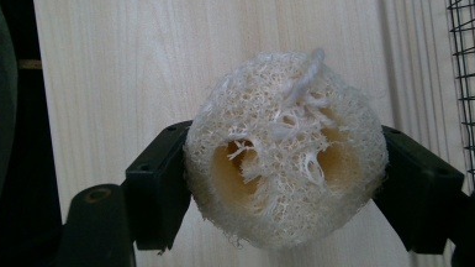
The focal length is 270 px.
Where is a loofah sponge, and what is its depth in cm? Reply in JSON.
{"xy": [286, 152], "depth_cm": 7.3}
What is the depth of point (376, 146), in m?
0.077
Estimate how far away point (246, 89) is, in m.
0.072
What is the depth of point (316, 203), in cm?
7.4
